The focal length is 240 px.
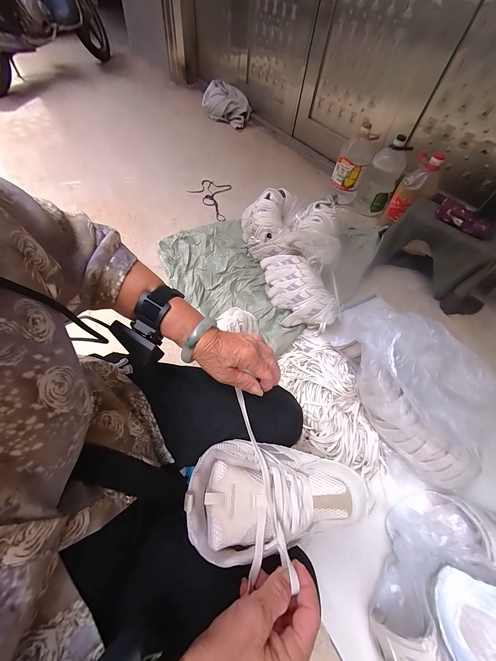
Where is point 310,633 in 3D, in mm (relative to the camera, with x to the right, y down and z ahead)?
(50, 240, 193)

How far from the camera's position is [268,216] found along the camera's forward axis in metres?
1.004

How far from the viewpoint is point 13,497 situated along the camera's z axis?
14.3 cm

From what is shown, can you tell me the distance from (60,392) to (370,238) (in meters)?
1.227

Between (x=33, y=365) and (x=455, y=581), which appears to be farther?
(x=455, y=581)

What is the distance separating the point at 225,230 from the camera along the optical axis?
118.6cm

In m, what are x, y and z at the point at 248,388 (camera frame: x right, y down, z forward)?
(0.001, 0.073, 0.309)

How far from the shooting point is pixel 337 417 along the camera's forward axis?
665 millimetres

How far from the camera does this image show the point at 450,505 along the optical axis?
615mm

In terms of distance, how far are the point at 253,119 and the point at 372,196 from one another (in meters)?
1.343

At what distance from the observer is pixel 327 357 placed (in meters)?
0.809

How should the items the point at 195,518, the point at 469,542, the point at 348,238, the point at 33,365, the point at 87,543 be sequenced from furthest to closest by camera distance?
the point at 348,238 > the point at 469,542 > the point at 195,518 > the point at 87,543 > the point at 33,365

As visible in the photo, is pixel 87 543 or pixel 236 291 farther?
pixel 236 291

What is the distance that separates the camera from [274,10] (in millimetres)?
1688

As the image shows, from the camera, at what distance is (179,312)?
0.301m

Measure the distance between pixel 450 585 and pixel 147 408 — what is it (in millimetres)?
655

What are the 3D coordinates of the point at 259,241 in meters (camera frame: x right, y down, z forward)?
(0.047, -0.380, 1.041)

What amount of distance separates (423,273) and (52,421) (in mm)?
1334

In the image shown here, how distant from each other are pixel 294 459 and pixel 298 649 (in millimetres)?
159

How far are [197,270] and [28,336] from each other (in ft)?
2.891

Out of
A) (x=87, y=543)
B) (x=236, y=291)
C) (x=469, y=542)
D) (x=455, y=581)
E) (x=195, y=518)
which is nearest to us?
(x=87, y=543)

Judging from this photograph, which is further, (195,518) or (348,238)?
(348,238)

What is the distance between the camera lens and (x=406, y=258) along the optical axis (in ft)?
3.651
